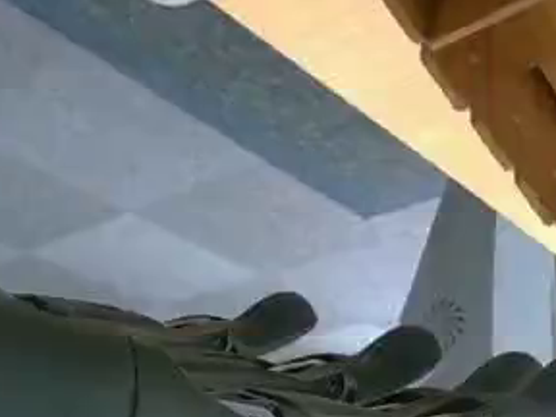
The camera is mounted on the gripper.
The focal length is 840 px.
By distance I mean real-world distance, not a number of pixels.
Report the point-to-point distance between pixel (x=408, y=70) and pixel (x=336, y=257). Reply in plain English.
Estimated: 6.4 ft.
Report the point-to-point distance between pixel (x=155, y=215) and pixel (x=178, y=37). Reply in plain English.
Estimated: 2.4 ft.
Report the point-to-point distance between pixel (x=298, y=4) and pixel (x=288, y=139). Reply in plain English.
Estimated: 4.9 ft.
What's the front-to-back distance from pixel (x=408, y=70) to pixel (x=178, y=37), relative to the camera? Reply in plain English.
Depth difference is 4.0 ft.
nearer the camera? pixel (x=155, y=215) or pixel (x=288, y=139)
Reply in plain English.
Should be pixel (x=288, y=139).
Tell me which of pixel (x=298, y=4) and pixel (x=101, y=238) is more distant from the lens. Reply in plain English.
pixel (x=101, y=238)
